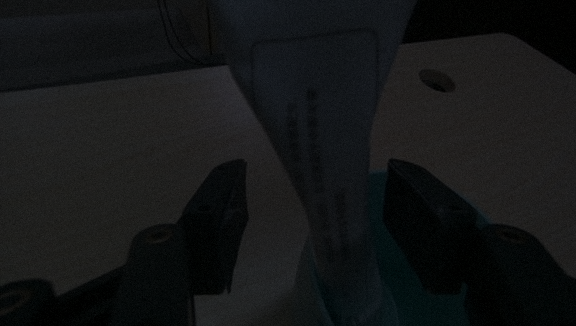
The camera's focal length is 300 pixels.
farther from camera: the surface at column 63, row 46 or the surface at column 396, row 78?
the surface at column 63, row 46
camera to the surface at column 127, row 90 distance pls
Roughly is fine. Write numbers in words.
twenty-nine centimetres
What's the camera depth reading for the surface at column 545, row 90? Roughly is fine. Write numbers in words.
forty-one centimetres
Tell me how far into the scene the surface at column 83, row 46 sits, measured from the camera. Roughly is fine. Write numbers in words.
one hundred twenty-eight centimetres
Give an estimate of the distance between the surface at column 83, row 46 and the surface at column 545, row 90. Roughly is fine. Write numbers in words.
one hundred fifty-nine centimetres
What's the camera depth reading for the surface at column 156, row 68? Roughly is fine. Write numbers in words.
one hundred twenty-seven centimetres
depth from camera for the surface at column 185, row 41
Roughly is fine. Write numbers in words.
one hundred forty-two centimetres
